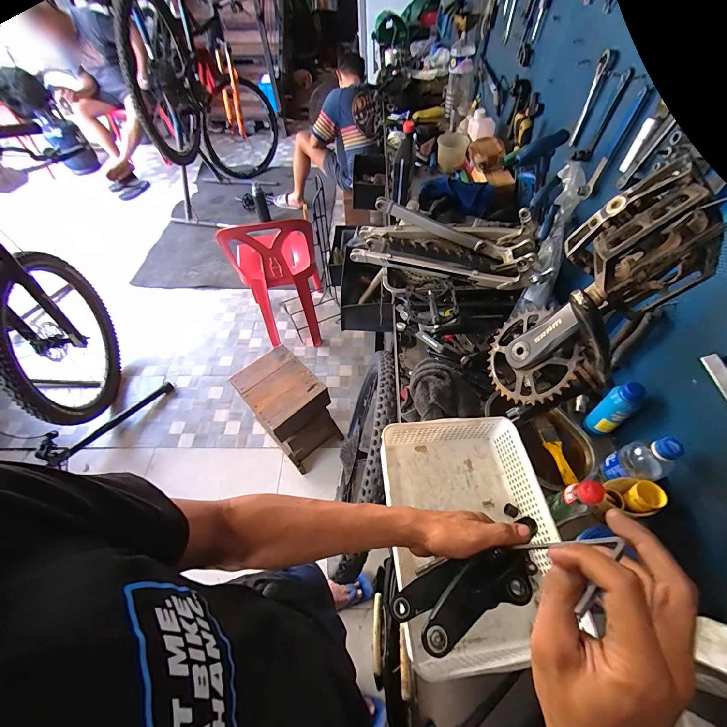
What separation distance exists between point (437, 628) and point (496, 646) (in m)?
0.24

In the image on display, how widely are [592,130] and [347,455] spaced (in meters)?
1.05

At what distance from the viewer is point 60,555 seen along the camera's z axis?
0.19 meters

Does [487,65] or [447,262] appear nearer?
[447,262]

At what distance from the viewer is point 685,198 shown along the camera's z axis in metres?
0.24

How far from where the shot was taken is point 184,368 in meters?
1.79

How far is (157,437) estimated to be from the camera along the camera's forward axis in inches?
61.51

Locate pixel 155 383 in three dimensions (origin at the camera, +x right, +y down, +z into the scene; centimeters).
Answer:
(-106.5, 10.3, 173.0)

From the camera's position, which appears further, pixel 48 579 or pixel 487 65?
pixel 487 65

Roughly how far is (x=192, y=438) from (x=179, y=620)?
1.53 meters

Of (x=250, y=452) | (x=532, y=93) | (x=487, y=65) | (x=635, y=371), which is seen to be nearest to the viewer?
(x=635, y=371)

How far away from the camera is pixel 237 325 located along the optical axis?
1960 mm

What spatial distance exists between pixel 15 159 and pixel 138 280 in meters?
0.72

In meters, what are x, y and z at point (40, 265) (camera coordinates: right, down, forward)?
(-1.281, -0.389, 1.348)

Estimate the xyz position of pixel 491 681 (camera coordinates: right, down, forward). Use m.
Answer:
(0.178, 0.441, 0.454)

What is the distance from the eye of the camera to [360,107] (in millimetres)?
1970

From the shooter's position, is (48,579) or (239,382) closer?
(48,579)

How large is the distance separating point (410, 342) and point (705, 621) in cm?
61.7

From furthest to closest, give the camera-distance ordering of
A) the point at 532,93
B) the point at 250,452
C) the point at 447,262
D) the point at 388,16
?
the point at 388,16 → the point at 250,452 → the point at 532,93 → the point at 447,262

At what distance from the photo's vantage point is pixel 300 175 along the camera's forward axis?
2.45 m

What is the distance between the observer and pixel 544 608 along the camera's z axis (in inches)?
8.68

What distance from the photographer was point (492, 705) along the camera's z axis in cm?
44.1

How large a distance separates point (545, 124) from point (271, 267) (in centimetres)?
110.6
